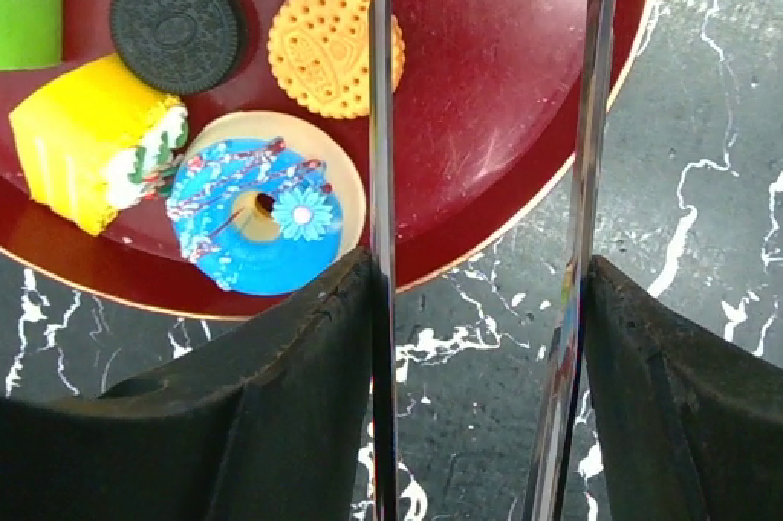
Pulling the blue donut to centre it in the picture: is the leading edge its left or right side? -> Right
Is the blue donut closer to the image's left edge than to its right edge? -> Yes
